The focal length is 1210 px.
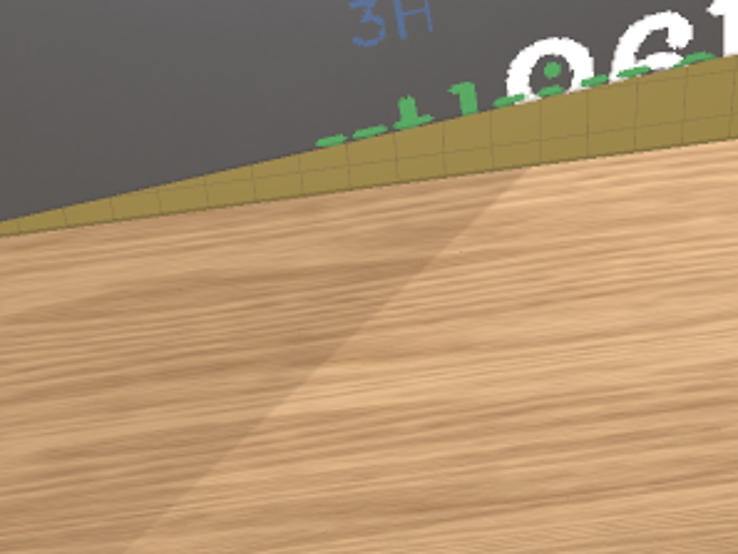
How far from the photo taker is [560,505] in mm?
1166

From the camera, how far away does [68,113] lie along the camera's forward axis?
4.92 inches

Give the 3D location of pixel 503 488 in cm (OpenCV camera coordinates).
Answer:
(12.5, 19.8, 114.5)

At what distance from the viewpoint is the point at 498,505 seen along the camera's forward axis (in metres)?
1.16

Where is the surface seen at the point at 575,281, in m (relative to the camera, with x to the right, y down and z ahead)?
(0.172, 0.004, 1.026)

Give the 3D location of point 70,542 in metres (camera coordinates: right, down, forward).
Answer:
(-0.279, 0.249, 1.117)

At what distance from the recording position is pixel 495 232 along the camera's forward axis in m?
0.99

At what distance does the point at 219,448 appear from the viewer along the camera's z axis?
1.08 metres

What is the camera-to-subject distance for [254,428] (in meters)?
1.07

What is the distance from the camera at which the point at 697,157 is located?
97.5 centimetres

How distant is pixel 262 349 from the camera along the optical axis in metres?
1.02

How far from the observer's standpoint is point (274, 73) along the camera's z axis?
0.13 m
